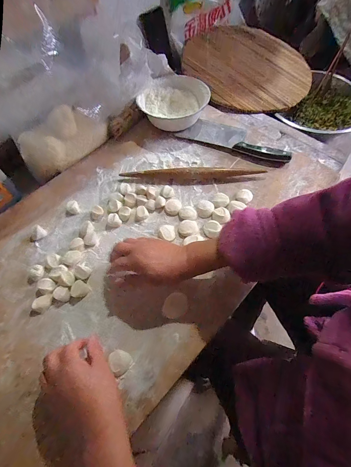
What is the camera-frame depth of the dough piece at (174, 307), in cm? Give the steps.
Opposite edges: (174, 292), (174, 319)
Actual size across the line of sight ≈ 4.7 cm
Size in pixels = 319 - 292 = 27 px
Focal length ≈ 240 px
Depth = focal length · actual size / size in pixels = 240 · 4.7 / 27 = 41.8 cm
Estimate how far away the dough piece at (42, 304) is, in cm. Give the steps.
Opposite edges: (31, 307), (52, 298)
Actual size across the line of sight ≈ 3.9 cm
Size in pixels = √((52 - 31)² + (307 - 298)²) = 23 px
Depth = focal length · actual size / size in pixels = 240 · 3.9 / 23 = 40.7 cm
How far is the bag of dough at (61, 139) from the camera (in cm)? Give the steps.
Opposite edges: (31, 173), (106, 121)
Actual size across the line of sight ≈ 21.0 cm
Size in pixels = √((106 - 31)² + (173 - 121)²) = 91 px
Depth = focal length · actual size / size in pixels = 240 · 21.0 / 91 = 55.4 cm
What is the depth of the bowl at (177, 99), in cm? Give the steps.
Opposite edges: (135, 100), (209, 100)
Actual size across the line of sight ≈ 18.8 cm
Size in pixels = 209 - 135 = 74 px
Depth = focal length · actual size / size in pixels = 240 · 18.8 / 74 = 61.0 cm
